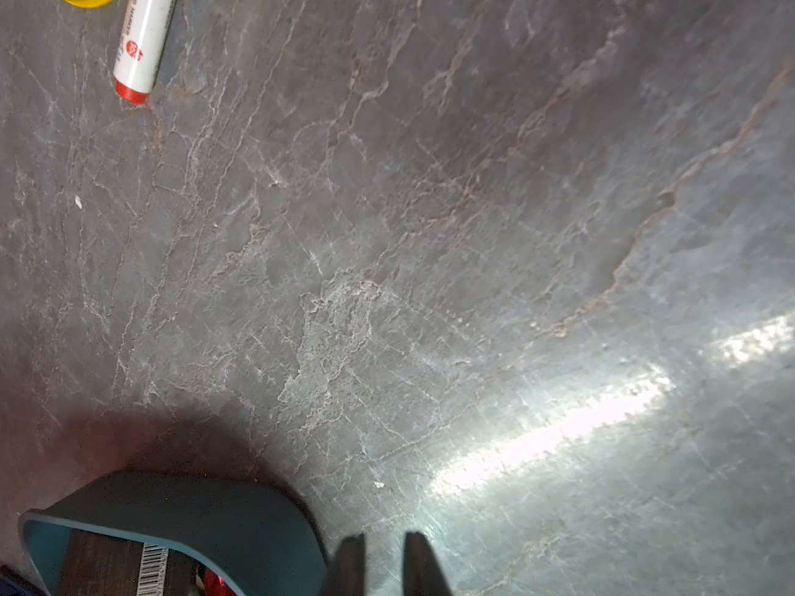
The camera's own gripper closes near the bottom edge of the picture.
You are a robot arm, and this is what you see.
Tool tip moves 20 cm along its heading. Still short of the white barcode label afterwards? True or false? false
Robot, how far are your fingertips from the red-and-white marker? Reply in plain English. The red-and-white marker is 22.1 cm away.
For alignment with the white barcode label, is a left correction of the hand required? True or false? true
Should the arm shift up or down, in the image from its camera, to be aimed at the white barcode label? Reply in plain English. The answer is down.
